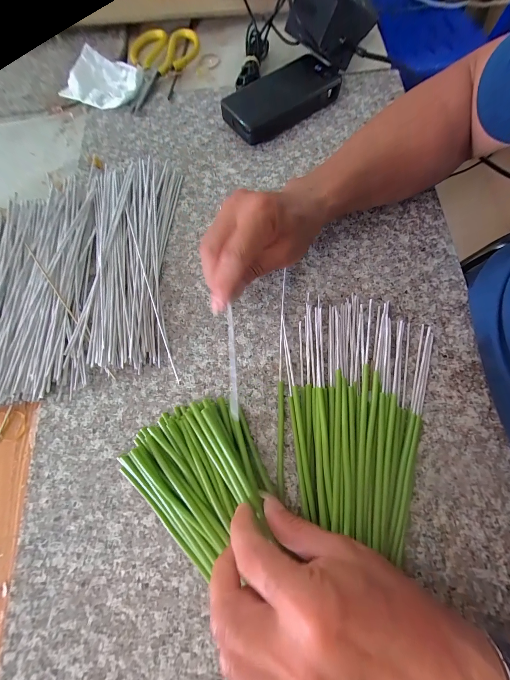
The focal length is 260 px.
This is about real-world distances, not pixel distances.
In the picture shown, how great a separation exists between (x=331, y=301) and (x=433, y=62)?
1017 millimetres

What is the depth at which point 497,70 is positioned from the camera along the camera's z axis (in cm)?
22.0

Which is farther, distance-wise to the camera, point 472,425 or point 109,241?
point 109,241

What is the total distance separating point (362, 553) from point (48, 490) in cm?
27.1

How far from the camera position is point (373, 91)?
0.362 metres

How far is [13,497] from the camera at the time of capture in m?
0.250

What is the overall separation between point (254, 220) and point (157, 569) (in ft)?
0.968

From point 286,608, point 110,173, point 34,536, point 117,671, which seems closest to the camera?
point 286,608

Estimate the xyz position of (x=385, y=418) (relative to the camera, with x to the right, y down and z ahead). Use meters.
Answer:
(0.119, 0.072, 0.237)

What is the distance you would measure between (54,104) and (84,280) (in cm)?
34.1

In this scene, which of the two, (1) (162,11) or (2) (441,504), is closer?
(2) (441,504)

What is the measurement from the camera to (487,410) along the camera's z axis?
9.60 inches

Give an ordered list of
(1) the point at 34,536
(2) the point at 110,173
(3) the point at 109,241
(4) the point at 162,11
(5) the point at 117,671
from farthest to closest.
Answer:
(4) the point at 162,11 → (2) the point at 110,173 → (3) the point at 109,241 → (1) the point at 34,536 → (5) the point at 117,671

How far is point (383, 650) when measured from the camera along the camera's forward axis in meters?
0.127

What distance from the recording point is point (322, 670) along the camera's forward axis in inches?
4.77

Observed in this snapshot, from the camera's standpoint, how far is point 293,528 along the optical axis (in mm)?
182

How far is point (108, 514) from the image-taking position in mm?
233

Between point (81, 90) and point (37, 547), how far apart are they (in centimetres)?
58.1

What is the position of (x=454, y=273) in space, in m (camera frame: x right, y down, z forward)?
(0.219, -0.072, 0.283)

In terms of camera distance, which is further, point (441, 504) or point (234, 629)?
point (441, 504)

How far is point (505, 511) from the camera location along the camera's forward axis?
0.728 ft

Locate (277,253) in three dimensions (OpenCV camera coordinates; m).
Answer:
(0.019, -0.073, 0.218)

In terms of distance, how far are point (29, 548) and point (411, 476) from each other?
345mm
